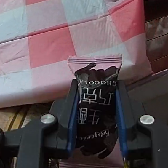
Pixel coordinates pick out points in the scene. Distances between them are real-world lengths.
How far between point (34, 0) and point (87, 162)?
0.779 ft

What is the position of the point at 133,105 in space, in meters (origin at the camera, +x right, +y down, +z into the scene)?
(0.027, 0.012, 0.098)

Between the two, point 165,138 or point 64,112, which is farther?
point 64,112

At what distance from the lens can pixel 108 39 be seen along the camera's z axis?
0.697 feet

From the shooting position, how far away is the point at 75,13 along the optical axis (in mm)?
233

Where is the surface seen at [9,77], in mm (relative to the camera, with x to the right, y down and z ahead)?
(-88, -4, 203)

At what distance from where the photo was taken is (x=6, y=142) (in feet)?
0.250

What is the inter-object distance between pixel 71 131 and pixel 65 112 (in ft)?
0.038

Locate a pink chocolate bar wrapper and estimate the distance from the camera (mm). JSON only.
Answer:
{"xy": [96, 109], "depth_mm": 110}

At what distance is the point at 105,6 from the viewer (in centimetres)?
22.8

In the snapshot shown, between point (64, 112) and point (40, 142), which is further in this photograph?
point (64, 112)

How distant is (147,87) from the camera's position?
0.791 ft

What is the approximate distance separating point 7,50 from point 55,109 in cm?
16.0

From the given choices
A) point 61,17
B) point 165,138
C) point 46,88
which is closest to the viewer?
point 165,138

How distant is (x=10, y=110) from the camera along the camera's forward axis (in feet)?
0.656

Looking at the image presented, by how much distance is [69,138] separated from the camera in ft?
0.269

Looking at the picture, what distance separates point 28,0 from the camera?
252 mm

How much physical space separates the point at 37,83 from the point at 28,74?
0.057 feet
